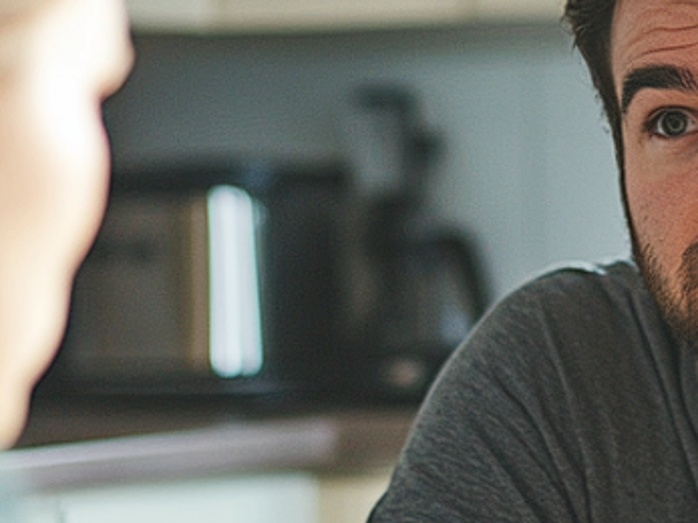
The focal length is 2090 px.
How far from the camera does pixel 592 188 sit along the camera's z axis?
9.83 feet

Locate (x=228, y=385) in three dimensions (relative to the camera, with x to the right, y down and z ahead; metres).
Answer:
(-0.16, 0.16, 2.73)

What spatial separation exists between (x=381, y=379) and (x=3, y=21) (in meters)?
2.24

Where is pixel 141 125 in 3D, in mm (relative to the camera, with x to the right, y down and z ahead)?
(-323, -212, 3263)

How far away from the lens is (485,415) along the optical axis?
1503 mm

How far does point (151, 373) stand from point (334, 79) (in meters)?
0.63

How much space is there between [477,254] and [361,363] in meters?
0.33

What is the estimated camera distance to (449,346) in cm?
280

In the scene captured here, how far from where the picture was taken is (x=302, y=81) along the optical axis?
3.16 meters

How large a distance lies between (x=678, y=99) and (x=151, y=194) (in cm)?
137

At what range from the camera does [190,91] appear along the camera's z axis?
3.23m

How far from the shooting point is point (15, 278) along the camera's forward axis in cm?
63

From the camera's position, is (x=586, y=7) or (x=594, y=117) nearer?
(x=586, y=7)

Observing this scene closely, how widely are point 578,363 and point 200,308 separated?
126 centimetres

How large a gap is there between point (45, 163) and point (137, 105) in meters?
2.66

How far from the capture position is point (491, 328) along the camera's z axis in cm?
157

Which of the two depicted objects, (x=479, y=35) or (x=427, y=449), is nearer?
(x=427, y=449)

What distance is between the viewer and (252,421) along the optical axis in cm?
256

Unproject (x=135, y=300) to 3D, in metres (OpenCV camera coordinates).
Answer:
(-0.28, 0.05, 2.75)

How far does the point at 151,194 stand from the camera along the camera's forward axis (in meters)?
2.74
